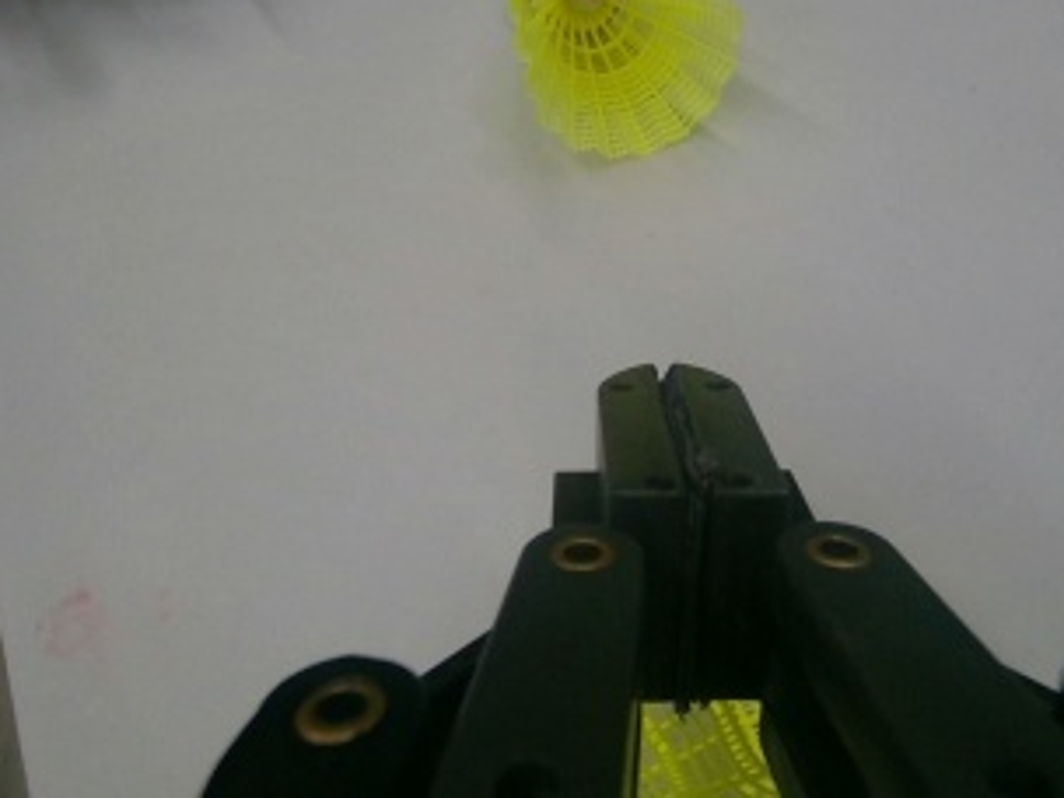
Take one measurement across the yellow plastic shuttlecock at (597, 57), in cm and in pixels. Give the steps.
Physical span ≈ 6.6 cm
Edges: (523, 57), (736, 57)
Apparent span = 736 − 523 = 213 px
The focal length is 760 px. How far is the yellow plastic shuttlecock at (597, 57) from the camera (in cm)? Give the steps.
Distance = focal length × physical span / apparent span = 760 × 6.6 / 213 = 23.5 cm
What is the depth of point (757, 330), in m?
0.197
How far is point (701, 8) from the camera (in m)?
0.237
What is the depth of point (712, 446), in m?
0.090
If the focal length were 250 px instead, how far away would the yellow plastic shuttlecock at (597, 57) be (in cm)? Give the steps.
Distance = focal length × physical span / apparent span = 250 × 6.6 / 213 = 7.7 cm
